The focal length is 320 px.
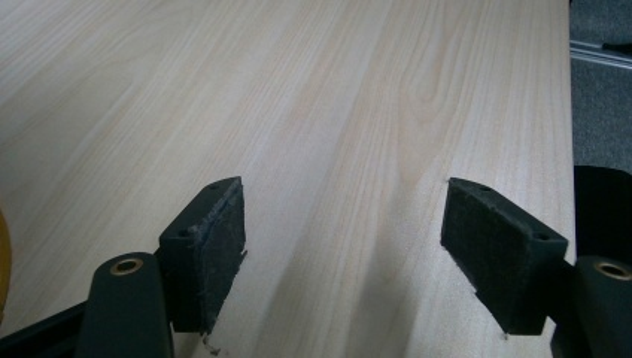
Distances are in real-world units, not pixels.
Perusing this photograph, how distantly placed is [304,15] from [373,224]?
0.479 feet

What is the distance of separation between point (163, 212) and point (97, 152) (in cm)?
5.2

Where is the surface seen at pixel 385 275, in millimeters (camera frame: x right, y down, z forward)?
(27, 38, 128)

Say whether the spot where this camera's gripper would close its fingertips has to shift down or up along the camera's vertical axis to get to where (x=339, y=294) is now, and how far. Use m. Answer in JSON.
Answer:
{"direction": "down", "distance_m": 0.037}

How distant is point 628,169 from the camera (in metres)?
0.948

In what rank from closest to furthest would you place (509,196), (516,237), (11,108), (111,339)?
(111,339) → (516,237) → (509,196) → (11,108)

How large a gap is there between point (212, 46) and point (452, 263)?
17.7 centimetres

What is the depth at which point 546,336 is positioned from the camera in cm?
9.3

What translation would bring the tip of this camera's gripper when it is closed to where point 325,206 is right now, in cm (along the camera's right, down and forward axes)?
(-0.5, 0.5, 2.9)

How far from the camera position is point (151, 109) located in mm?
173

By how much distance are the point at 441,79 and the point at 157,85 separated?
15.8 centimetres

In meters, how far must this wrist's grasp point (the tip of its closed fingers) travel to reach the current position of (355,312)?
0.044

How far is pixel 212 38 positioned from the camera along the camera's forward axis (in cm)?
20.0

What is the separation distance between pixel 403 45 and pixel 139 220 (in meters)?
0.169

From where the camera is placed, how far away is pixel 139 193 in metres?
0.148

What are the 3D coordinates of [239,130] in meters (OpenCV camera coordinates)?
(-0.039, -0.025, 0.164)

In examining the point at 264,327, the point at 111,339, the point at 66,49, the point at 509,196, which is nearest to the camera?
the point at 111,339

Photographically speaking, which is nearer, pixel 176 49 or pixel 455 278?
pixel 455 278

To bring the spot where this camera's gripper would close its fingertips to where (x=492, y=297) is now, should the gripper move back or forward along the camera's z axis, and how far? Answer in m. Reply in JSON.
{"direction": "back", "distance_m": 0.034}

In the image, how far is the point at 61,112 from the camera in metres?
0.174

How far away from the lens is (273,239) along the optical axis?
0.447ft

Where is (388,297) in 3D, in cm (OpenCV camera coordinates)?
(2.8, 4.5, 12.3)

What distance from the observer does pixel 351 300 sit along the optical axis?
12.3 centimetres

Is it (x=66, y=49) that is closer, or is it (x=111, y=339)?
(x=111, y=339)

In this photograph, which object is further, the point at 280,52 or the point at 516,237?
the point at 280,52

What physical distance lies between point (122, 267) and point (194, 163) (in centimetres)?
9.4

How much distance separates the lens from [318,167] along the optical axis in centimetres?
15.2
